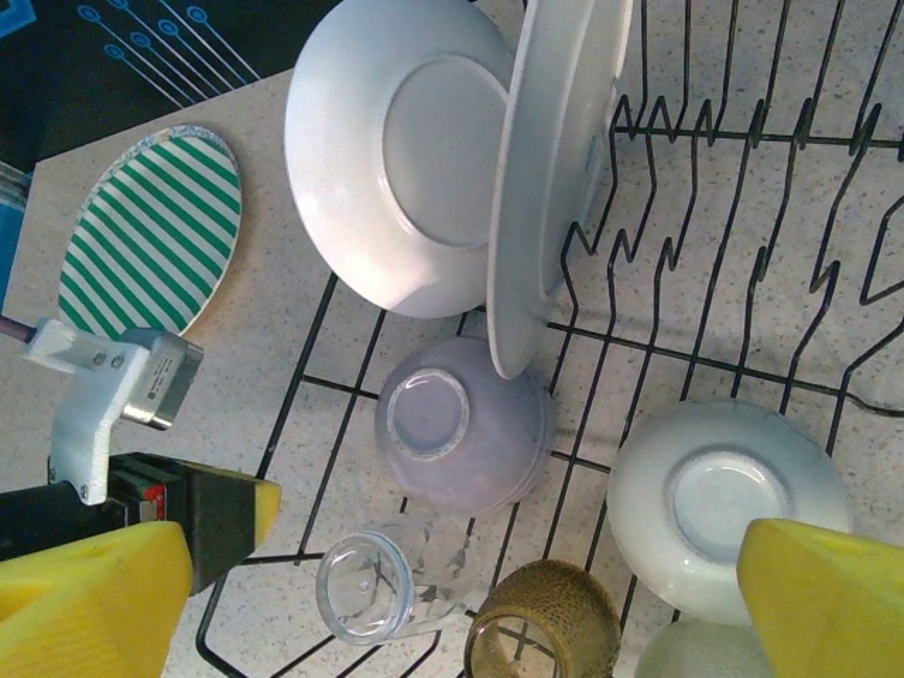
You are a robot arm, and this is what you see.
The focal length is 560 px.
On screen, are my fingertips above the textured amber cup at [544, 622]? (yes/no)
Yes.
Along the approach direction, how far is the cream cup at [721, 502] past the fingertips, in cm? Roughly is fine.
12 centimeters along the approach axis.
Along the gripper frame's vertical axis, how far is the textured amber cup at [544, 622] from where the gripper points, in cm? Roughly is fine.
It's 15 centimeters down.
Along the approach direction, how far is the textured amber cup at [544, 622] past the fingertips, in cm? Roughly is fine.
10 centimeters along the approach axis.
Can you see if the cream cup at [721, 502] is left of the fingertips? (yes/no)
no
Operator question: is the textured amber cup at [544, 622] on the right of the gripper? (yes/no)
yes
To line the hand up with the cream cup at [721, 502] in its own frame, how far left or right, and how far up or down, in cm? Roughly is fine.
Go 12 centimeters right and 10 centimeters down.
